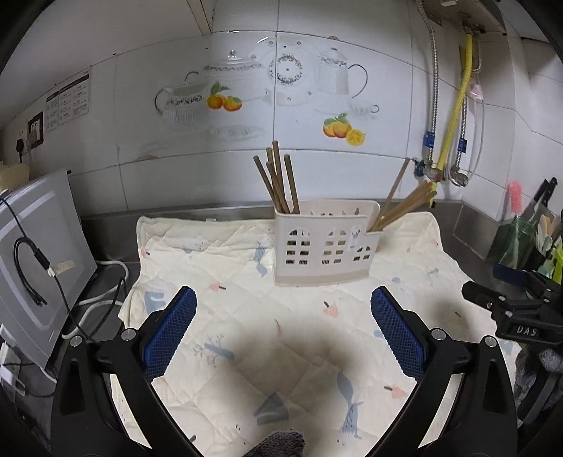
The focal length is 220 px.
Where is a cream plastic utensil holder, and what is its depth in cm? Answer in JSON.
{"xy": [323, 245], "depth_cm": 35.3}
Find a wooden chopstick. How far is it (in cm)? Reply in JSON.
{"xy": [286, 158], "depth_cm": 27.4}
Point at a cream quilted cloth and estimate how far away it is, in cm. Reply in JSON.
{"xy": [266, 357], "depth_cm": 25.7}
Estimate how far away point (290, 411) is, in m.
0.187
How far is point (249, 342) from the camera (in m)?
0.278
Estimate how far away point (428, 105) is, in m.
0.403
